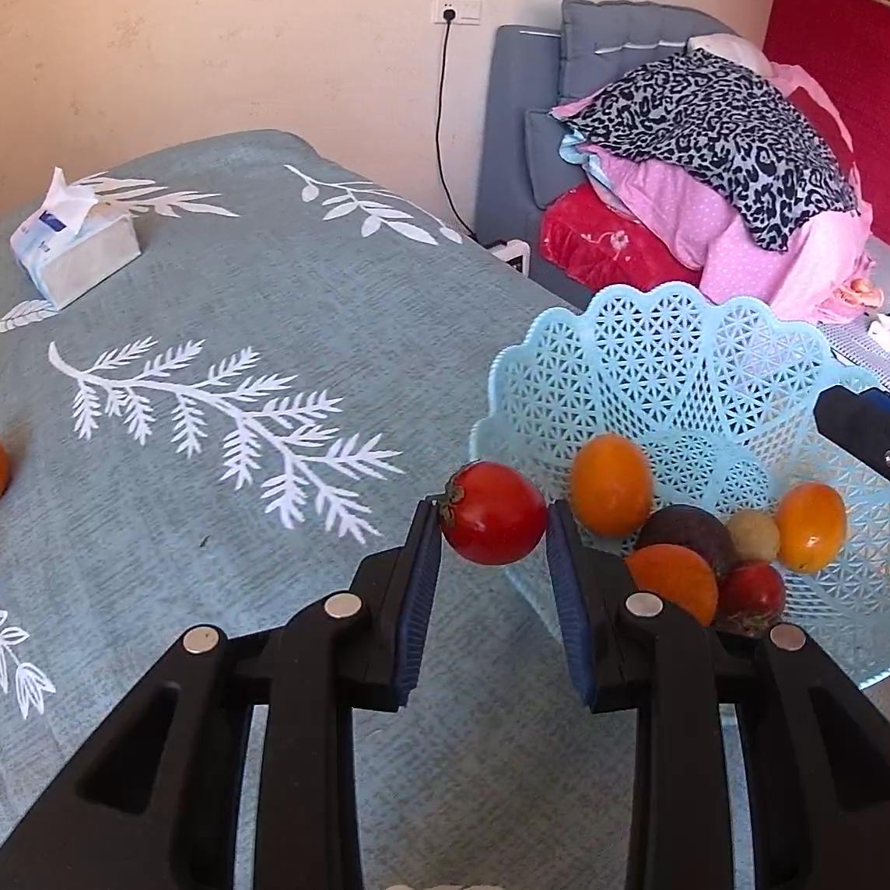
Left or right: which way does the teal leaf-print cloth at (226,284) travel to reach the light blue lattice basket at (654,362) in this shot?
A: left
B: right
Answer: B: right
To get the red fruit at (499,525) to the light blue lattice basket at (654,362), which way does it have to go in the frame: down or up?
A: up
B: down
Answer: A: up
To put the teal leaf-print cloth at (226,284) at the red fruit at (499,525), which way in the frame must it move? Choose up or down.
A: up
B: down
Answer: B: down
